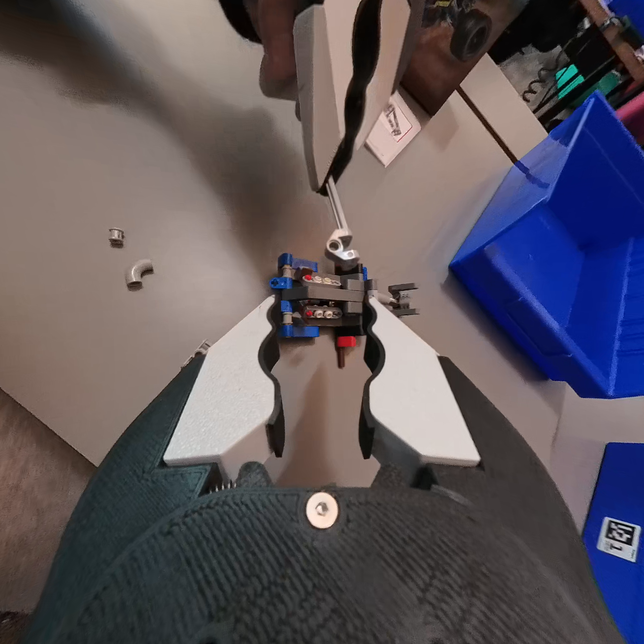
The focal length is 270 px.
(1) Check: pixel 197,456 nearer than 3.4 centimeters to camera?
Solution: nope
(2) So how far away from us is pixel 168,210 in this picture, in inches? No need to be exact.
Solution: 7 inches
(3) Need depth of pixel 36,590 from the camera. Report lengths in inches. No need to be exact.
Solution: 7 inches
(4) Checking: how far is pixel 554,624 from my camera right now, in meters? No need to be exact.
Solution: 0.04 meters
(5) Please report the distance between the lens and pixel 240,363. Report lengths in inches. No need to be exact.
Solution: 3 inches
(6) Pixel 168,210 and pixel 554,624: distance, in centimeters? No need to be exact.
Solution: 24 centimeters
